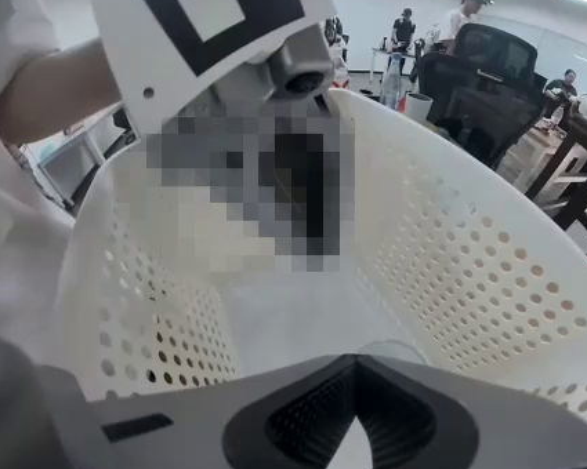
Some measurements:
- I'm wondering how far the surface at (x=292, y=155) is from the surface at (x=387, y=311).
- 23.3 centimetres
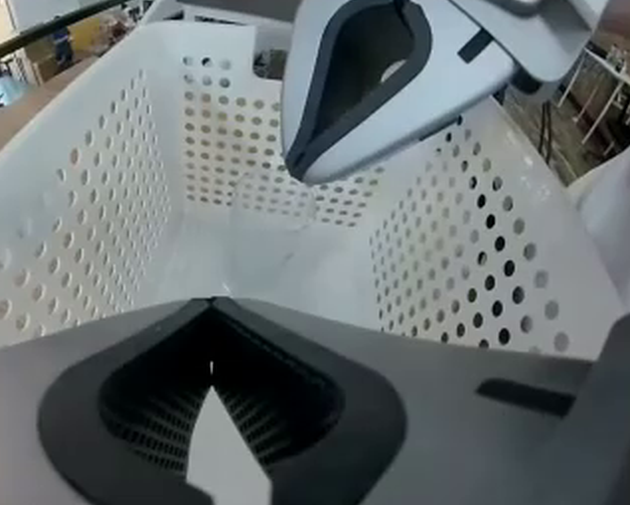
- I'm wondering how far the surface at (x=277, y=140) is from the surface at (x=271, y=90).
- 4.8 centimetres
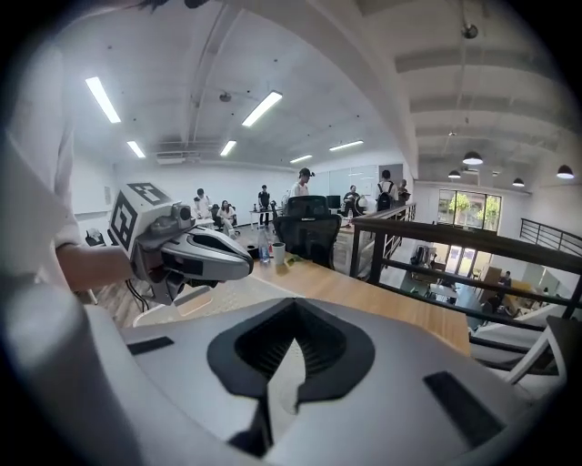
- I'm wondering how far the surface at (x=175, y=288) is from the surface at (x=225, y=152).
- 486.1 centimetres
